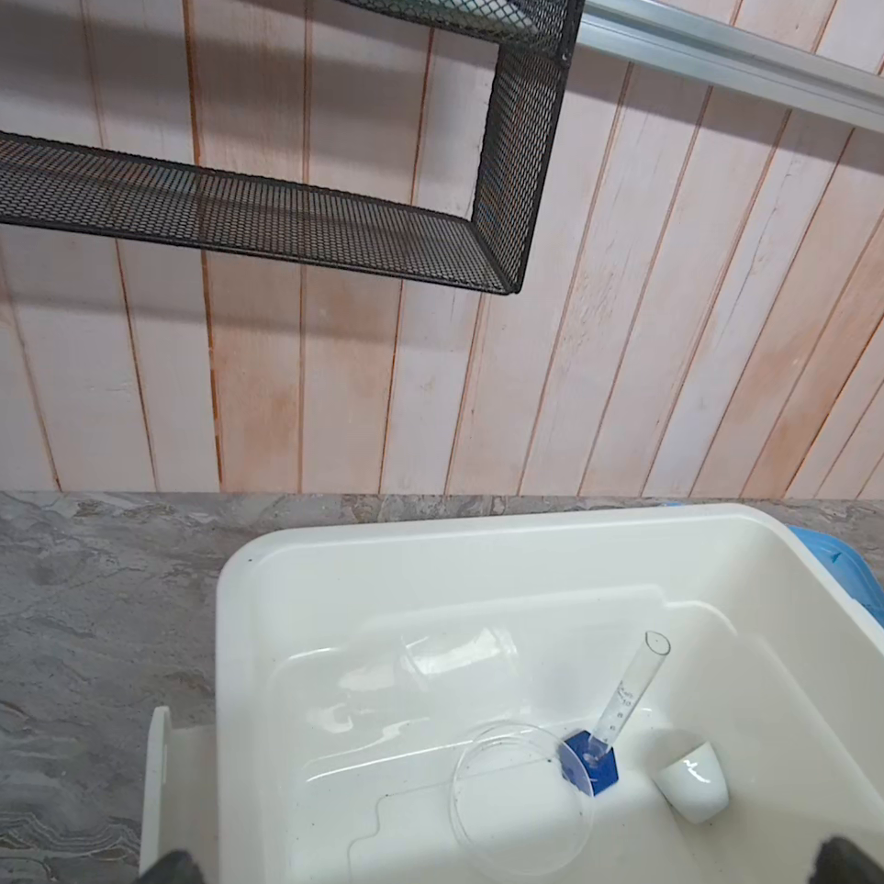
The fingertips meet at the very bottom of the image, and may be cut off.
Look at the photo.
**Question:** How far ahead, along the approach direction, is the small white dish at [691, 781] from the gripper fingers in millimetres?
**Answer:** 230 millimetres forward.

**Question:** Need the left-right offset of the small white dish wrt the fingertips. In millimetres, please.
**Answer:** I'd say 127 millimetres right.

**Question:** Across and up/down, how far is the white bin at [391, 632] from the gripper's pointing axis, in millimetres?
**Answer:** You'd move 59 millimetres left and 113 millimetres down.

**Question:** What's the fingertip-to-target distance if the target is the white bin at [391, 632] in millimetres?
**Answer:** I'd put it at 253 millimetres.

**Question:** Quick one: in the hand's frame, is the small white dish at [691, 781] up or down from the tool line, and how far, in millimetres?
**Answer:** Go 235 millimetres down.

